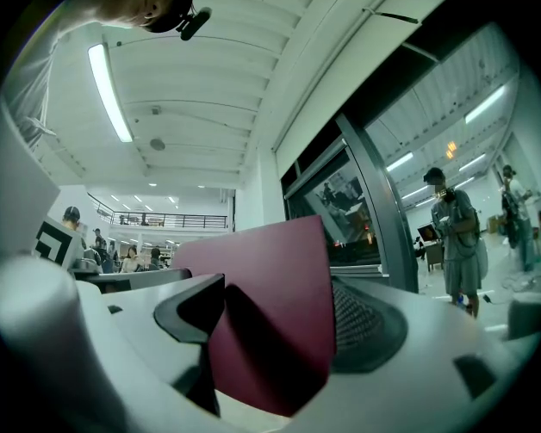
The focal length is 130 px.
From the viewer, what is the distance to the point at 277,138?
1.384m

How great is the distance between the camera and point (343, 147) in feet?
2.218

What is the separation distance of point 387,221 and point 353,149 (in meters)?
0.430

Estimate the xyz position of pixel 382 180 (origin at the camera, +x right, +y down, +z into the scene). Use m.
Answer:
(0.540, -0.174, 0.494)

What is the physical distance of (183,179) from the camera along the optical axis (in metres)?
2.007

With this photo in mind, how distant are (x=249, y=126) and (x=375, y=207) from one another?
1.657 metres

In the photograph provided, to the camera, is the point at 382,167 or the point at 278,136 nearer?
the point at 382,167

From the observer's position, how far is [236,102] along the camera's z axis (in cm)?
114.4

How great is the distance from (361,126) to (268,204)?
104.0 centimetres

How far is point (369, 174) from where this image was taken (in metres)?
0.530

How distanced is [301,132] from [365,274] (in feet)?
3.775

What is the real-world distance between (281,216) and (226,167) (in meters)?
1.492

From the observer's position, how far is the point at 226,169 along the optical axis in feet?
7.161

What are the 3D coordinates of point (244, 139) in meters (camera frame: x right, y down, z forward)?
(-0.370, -1.082, 1.640)

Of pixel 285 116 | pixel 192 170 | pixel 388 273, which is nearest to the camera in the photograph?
pixel 388 273

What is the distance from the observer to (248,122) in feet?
4.626

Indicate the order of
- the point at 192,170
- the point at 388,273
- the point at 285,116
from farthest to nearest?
the point at 192,170 > the point at 285,116 > the point at 388,273

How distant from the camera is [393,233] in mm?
418

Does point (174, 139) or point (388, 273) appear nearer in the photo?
point (388, 273)

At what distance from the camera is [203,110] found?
3.791 feet

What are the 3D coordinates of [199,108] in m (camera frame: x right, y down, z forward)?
(-0.817, -1.227, 1.123)

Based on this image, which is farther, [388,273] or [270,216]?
[270,216]

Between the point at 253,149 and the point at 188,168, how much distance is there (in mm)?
1282
